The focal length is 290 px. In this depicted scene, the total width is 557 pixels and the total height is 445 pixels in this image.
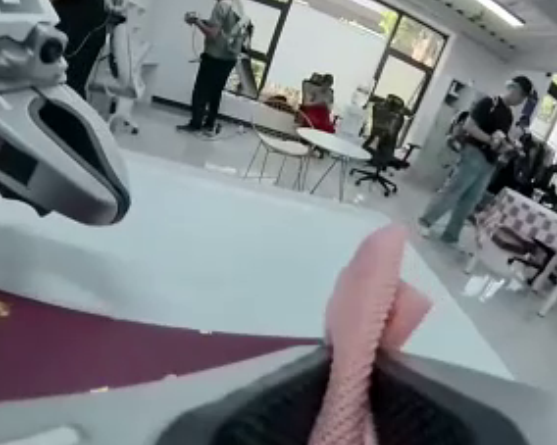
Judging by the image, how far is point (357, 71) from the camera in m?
4.216

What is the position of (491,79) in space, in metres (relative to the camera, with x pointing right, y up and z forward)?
(3.484, 2.430, 3.780)

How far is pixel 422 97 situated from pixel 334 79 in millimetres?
1502

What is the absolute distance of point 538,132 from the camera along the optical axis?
4047 millimetres

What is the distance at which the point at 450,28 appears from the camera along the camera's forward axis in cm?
355.2

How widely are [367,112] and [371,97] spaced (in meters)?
0.349

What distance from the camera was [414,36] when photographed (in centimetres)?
387.4

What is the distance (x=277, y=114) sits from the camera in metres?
4.395

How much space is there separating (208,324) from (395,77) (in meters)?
5.041

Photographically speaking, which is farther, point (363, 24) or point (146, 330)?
point (363, 24)

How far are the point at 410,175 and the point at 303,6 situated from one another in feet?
10.525

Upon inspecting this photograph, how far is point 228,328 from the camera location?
9.56 inches

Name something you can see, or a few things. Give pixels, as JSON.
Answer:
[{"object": "pink cloth", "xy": [355, 389]}]

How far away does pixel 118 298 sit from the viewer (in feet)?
0.777

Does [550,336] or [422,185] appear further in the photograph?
[422,185]

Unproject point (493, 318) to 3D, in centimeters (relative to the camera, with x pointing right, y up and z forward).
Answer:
(152.1, -74.6, 174.9)

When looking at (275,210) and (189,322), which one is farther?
(275,210)

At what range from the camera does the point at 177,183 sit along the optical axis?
0.437m
